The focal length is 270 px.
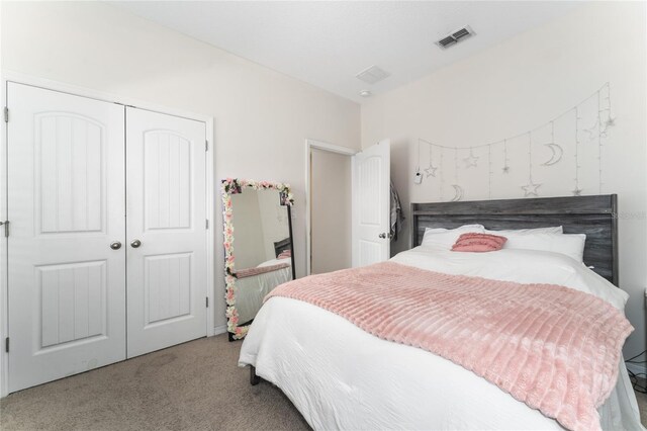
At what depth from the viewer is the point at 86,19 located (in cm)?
198

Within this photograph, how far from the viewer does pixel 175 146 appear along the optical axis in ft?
7.70

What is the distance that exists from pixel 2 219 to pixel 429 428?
2587 millimetres

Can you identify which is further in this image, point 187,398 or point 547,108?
point 547,108

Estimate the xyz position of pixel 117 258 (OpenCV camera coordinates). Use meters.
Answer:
(-1.61, 0.34, 2.08)

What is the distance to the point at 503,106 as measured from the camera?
252cm

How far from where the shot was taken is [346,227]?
169 inches

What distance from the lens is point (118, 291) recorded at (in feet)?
6.84

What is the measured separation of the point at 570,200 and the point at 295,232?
252 cm

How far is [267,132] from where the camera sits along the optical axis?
2934 mm

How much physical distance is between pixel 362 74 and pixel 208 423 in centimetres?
333

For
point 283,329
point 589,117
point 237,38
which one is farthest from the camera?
point 237,38

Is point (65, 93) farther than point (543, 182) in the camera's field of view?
No

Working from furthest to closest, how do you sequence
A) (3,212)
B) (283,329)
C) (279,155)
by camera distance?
(279,155) → (3,212) → (283,329)

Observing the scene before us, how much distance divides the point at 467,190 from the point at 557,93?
1.04m

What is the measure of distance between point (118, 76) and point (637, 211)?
3.96m

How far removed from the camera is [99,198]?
2010 mm

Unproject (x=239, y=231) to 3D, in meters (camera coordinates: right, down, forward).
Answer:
(-0.85, 0.16, 2.67)

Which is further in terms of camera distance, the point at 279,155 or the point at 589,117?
the point at 279,155

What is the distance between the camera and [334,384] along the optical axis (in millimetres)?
1103

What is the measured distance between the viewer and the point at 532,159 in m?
2.35

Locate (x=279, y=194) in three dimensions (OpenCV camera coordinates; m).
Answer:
(-0.49, -0.23, 2.97)

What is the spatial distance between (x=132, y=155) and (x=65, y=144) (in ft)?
1.28
